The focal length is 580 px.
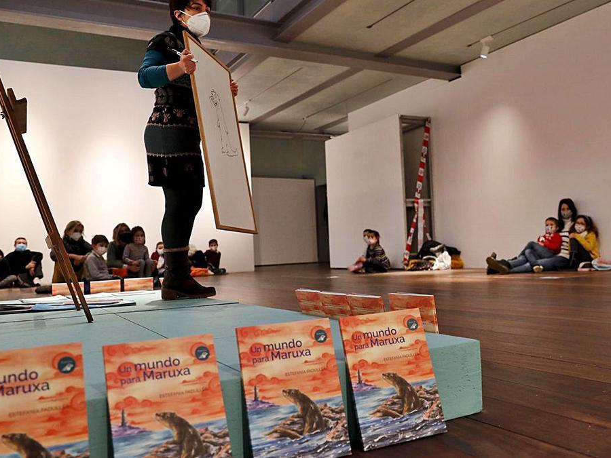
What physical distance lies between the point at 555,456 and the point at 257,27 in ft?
21.1

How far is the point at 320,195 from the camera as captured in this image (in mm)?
13445

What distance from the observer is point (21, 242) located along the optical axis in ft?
25.7

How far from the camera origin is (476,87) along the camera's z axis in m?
7.77

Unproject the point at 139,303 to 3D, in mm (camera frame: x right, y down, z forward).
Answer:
(-652, 294, 2336)

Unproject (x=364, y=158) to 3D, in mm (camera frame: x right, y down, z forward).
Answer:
(966, -1145, 9416)

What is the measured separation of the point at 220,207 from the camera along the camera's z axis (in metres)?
1.99

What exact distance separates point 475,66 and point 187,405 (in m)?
7.79

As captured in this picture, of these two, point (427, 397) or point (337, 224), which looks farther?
point (337, 224)

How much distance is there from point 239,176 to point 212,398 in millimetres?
1592

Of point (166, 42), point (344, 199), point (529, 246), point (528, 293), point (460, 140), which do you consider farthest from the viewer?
point (344, 199)

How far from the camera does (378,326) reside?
0.99 meters

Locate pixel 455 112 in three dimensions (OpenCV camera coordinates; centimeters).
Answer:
(213, -165, 814)

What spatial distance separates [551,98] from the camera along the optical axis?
665cm

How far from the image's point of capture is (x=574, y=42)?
6335 mm

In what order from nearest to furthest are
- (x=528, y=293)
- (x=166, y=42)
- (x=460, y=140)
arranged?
1. (x=166, y=42)
2. (x=528, y=293)
3. (x=460, y=140)

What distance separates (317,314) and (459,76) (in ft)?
23.5

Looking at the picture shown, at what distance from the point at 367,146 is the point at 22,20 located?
516 centimetres

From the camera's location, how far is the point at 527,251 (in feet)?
20.5

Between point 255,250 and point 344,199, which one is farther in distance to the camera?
point 255,250

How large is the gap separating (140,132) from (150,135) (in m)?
7.00

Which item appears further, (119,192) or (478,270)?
(119,192)

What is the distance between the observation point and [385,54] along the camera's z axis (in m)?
7.49
